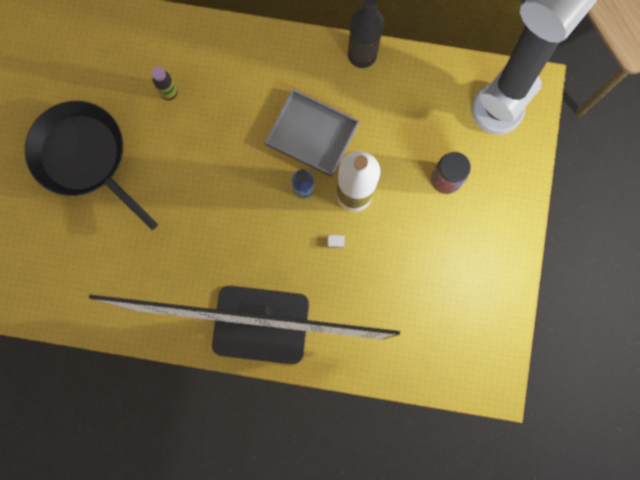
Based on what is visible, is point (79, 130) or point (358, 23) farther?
point (79, 130)

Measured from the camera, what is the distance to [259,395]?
2620mm

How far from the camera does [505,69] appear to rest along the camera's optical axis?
166.4cm

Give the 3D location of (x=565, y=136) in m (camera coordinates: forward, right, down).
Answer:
(2.765, 0.886, -0.373)

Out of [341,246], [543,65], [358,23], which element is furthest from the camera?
[341,246]

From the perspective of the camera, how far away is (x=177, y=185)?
1890mm

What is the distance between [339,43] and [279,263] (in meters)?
0.582

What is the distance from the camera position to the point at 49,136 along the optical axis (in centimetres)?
190.3

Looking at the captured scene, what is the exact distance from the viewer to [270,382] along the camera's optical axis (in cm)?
262.7

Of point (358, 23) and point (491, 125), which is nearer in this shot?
point (358, 23)

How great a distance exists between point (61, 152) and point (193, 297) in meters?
0.491

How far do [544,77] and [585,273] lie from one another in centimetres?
98.9

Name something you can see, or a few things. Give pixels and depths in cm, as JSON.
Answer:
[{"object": "bottle", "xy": [365, 35], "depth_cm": 174.8}, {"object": "jar", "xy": [450, 172], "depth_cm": 176.8}]

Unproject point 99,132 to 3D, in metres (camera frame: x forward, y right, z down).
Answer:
(1.905, -0.548, -0.267)

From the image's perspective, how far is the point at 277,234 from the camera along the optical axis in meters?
1.872

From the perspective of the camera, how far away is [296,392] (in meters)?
2.622

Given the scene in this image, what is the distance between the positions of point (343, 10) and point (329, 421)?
4.399 ft

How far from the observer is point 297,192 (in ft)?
6.023
